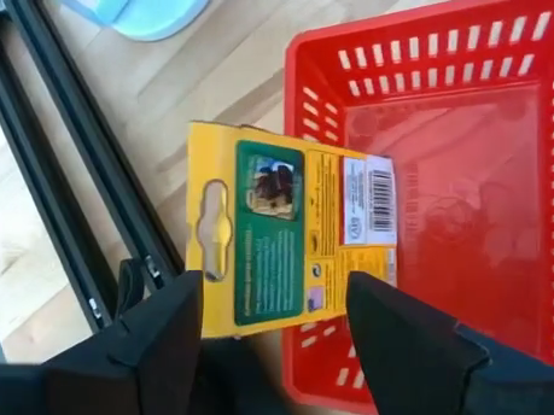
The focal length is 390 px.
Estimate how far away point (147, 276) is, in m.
0.24
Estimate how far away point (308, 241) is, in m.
0.15
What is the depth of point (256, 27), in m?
0.23
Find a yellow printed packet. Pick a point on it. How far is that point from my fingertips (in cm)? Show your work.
Where the fingertips would meet: pixel (274, 289), depth ≈ 11.0 cm
Yellow printed packet: pixel (289, 223), depth ≈ 14.4 cm
Ahead = object depth - fingertip depth = 14.4 - 11.0 = 3.4 cm
Right of the fingertips ≈ 0.9 cm
Down from the fingertips ≈ -1.8 cm
Total distance = √(ahead² + right² + down²) = √(3.4² + 0.9² + (-1.8)²) = 4.0 cm
